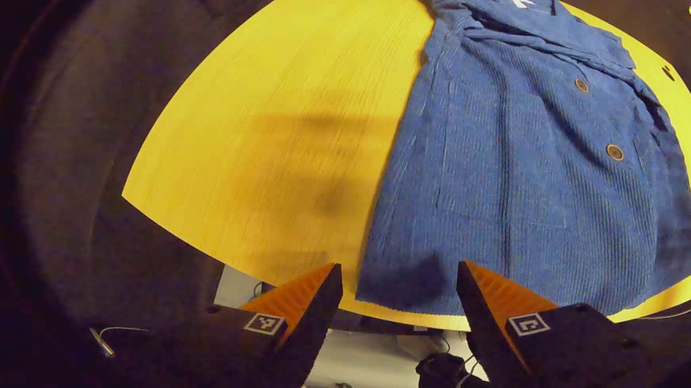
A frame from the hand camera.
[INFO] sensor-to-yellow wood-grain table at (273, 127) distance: 23.4 cm
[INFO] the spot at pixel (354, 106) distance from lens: 22.4 cm
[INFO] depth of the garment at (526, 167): 16.6 cm
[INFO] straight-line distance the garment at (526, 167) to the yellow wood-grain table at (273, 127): 23.4 cm
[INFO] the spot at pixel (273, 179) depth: 21.4 cm
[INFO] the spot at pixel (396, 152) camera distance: 19.4 cm
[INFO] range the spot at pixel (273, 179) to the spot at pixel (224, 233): 7.2 cm
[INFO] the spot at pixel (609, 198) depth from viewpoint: 12.9 cm
